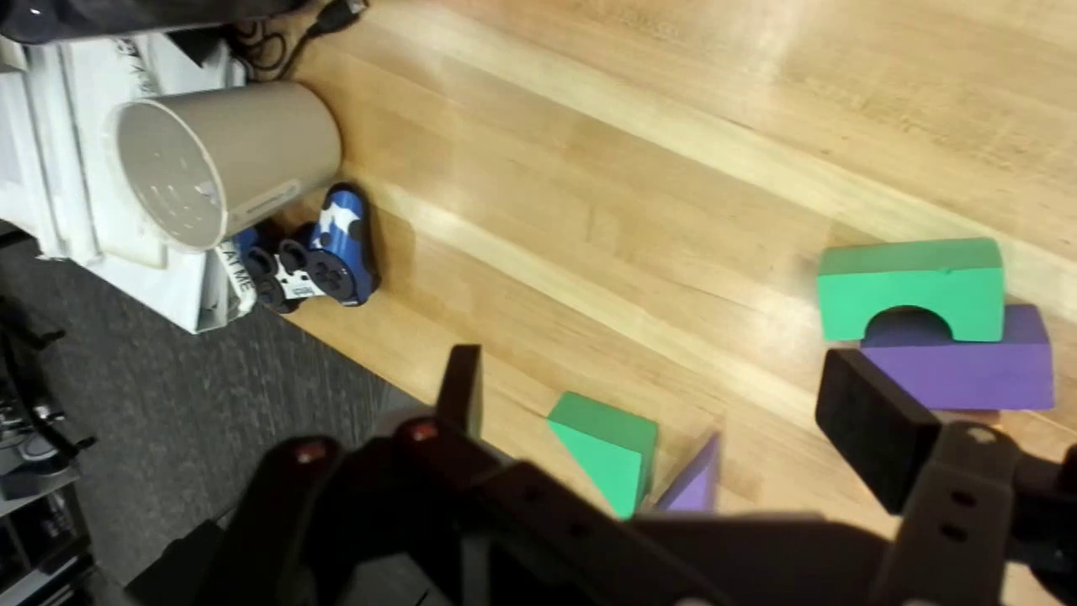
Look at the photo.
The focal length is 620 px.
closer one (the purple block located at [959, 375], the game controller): The purple block.
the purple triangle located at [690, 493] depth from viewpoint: 405 mm.
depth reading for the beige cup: 367 mm.
